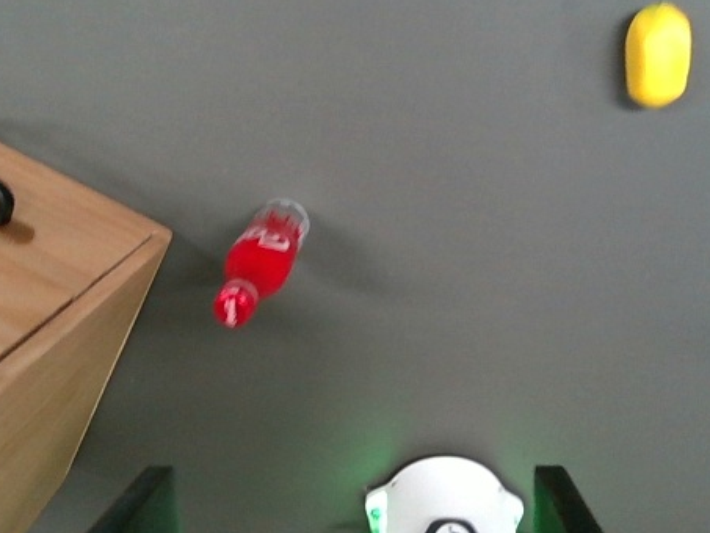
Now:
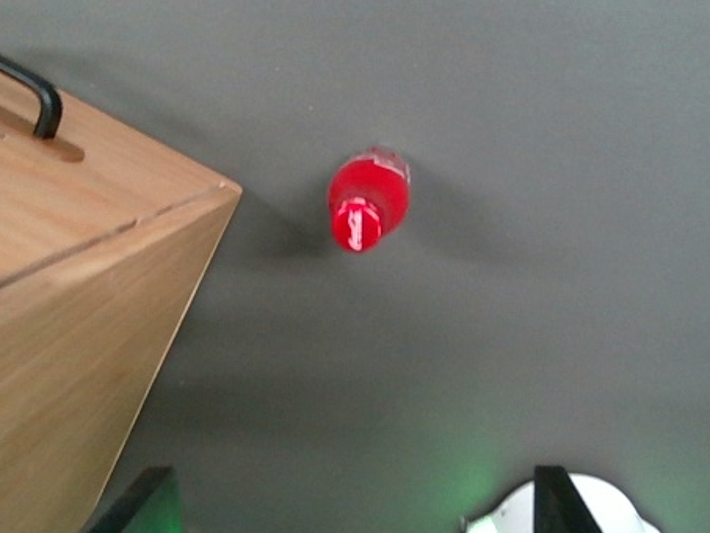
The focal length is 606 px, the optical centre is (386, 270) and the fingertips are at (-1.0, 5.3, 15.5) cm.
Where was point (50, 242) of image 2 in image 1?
[5, 336]
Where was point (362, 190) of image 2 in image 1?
[244, 273]
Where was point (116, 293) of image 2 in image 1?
[56, 359]
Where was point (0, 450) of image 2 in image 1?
out of view
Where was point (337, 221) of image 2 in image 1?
[218, 304]
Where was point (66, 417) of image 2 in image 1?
[28, 437]
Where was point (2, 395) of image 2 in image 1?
out of view
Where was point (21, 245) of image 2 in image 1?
out of view
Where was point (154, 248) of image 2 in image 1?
[86, 320]
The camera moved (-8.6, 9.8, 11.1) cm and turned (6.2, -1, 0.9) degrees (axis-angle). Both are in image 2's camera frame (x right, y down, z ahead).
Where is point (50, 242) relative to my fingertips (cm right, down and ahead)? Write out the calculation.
Same point in image 1: (5, 336)
Lens distortion: small
Without the rotation = (5, 336) rotated by (-6.2, 1, -0.9) degrees = (14, 408)
Disparity in y = 408 - 242 = 166 px
Pixels from centre = 408 - 270 = 138 px
Depth = (focal length * move down - pixels from centre * move ahead) / disparity = (606 * 9.8 - 138 * 11.1) / 166 = (5938.8 - 1531.8) / 166 = 4407 / 166 = 26.5 cm
Right of the camera: about -14.8 cm
Down from the camera: about -1.2 cm
Offset = (right, down, depth) - fingertips = (-14.8, -1.2, 26.5) - (-1.0, 5.3, 15.5) = (-13.8, -6.5, 11.0) cm
Between the fingers? no
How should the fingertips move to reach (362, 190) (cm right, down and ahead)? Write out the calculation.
Same point in image 1: (244, 273)
Lens distortion: small
Without the rotation = (244, 273) rotated by (-6.2, 1, -0.9) degrees = (255, 341)
Disparity in y = 341 - 190 = 151 px
Pixels from centre = 341 - 270 = 71 px
Depth = (focal length * move down - pixels from centre * move ahead) / disparity = (606 * 9.8 - 71 * 11.1) / 151 = (5938.8 - 788.1) / 151 = 5150.7 / 151 = 34.1 cm
Right of the camera = (x - centre x) * depth / focal length = (362 - 386) * 34.1 / 606 = -1.4 cm
Down from the camera = (y - centre y) * depth / focal length = (190 - 270) * 34.1 / 606 = -4.5 cm
Offset = (right, down, depth) - fingertips = (-1.4, -4.5, 34.1) - (-1.0, 5.3, 15.5) = (-0.4, -9.8, 18.6) cm
Between the fingers? no
